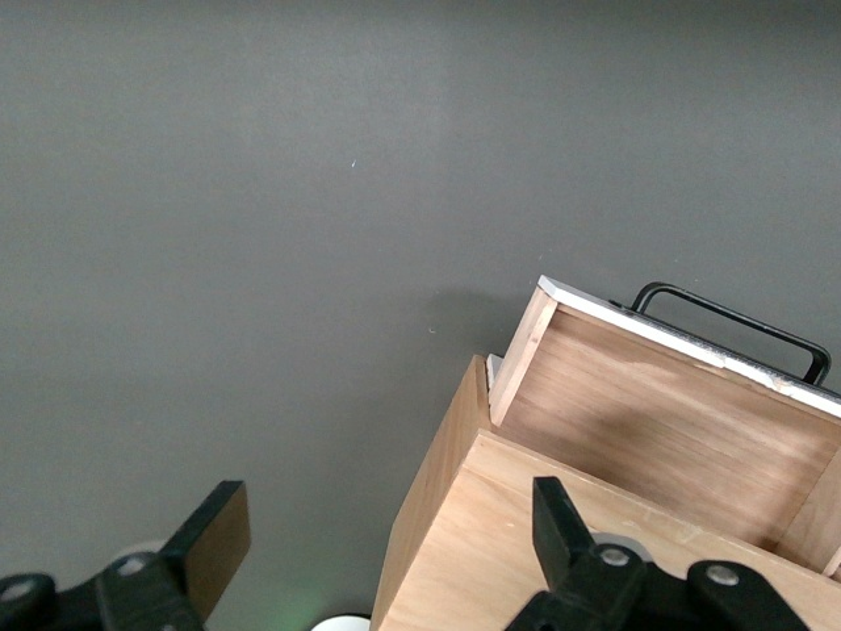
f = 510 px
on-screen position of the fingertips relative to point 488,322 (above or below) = Below.
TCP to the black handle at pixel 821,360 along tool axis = 25.3 centimeters.
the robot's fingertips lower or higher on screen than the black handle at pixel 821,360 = Lower.
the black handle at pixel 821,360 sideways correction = Right: 33.6 centimeters.
